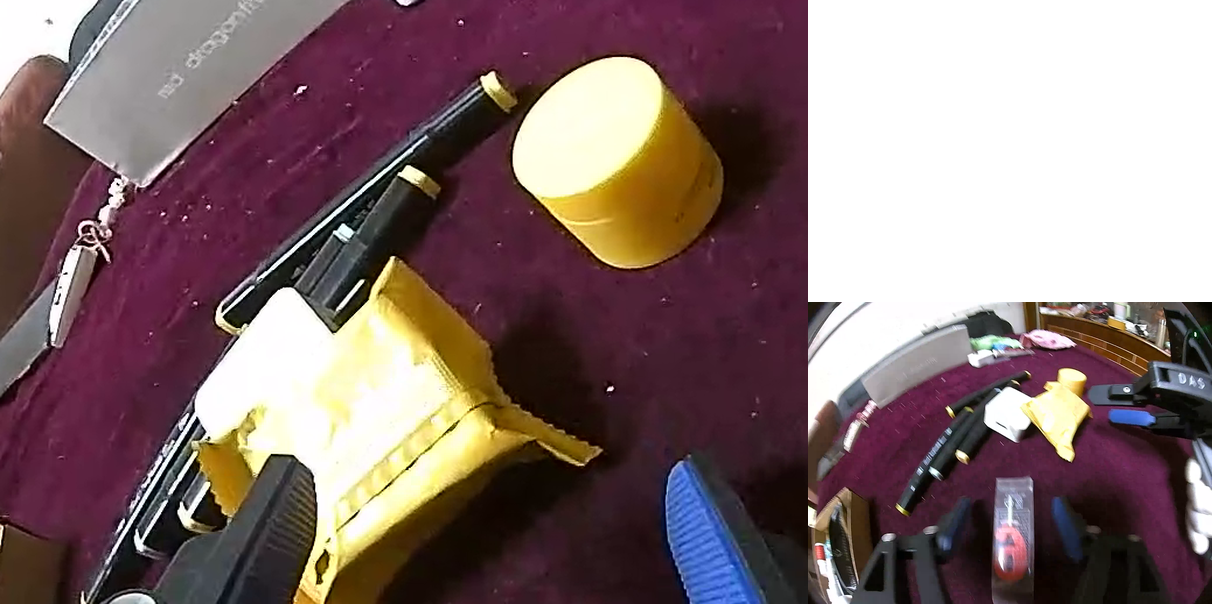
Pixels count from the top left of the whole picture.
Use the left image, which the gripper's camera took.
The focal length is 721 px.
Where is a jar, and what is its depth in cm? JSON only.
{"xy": [624, 162], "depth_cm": 13.8}
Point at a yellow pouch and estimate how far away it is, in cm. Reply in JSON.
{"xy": [385, 412], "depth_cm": 14.3}
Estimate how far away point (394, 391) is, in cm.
14.4
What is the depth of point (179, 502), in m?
0.224
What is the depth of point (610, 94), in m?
0.149
